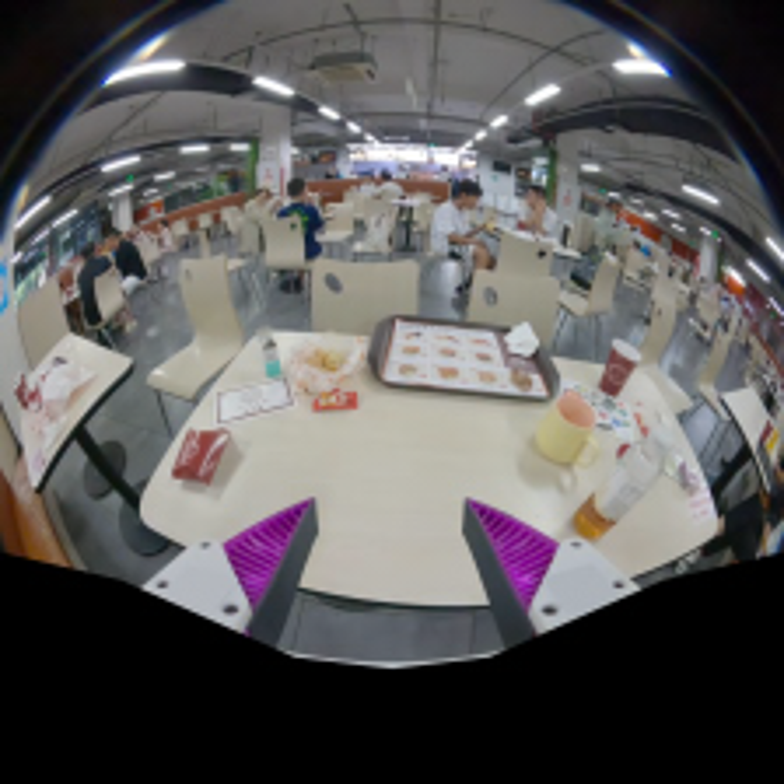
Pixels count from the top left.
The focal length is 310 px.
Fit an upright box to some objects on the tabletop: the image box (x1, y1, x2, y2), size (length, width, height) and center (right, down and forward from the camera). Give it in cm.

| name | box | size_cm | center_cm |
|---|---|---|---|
| red food packet | [172, 430, 231, 486] | [10.2, 6.7, 5.1] | [-31.2, 10.9, 42.5] |

